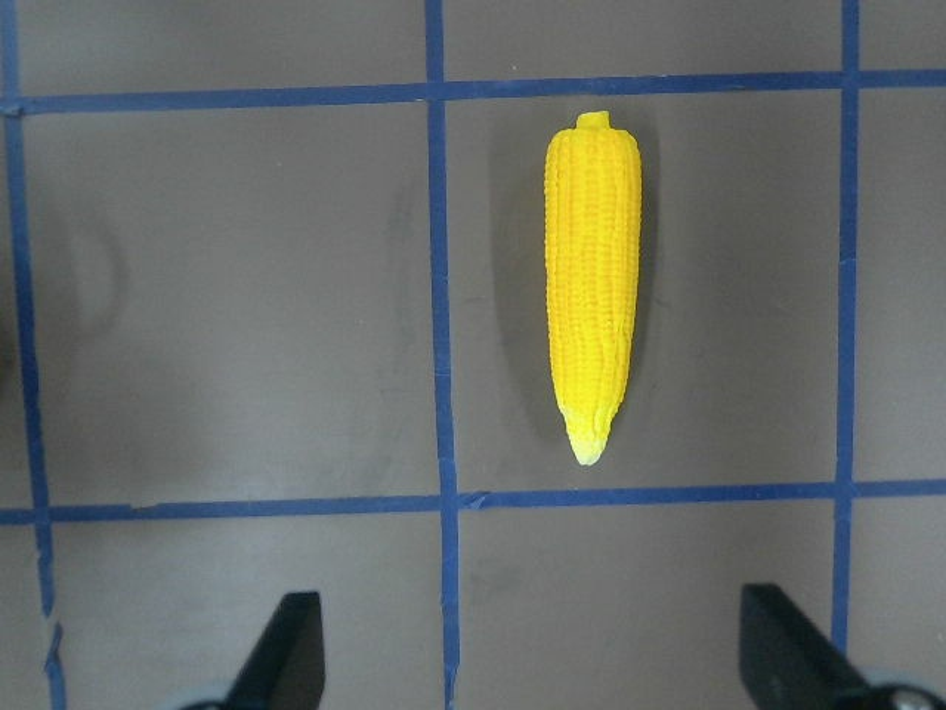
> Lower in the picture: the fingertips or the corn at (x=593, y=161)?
The fingertips
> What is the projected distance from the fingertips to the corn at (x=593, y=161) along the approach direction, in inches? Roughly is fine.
~8 inches
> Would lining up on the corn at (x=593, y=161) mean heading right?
Yes
